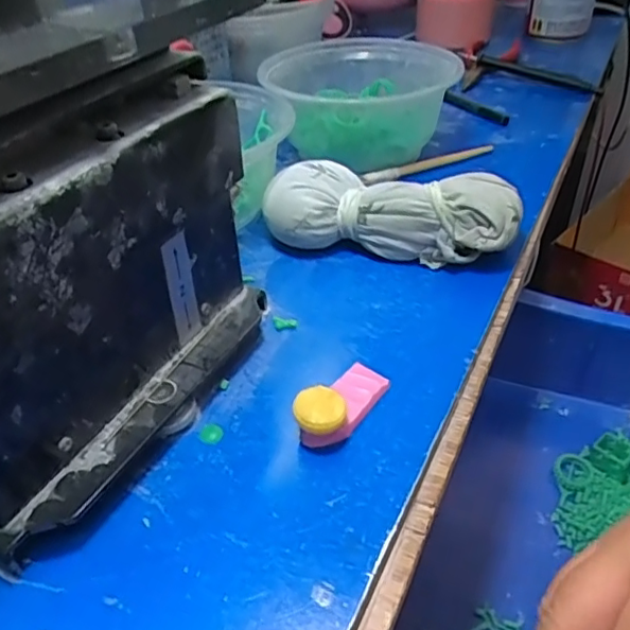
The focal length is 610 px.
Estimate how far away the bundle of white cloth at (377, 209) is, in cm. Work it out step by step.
Endpoints: (262, 206), (520, 225)
Physical size ≈ 14.3 cm
Apparent size = √((520 − 262)² + (225 − 206)²) = 259 px
Distance from the camera = focal length × physical size / apparent size = 610 × 14.3 / 259 = 33.7 cm
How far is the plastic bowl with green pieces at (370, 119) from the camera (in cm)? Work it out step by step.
Endpoints: (257, 71), (464, 71)
Physical size ≈ 14.6 cm
Apparent size = 464 − 257 = 207 px
Distance from the camera = focal length × physical size / apparent size = 610 × 14.6 / 207 = 43.0 cm
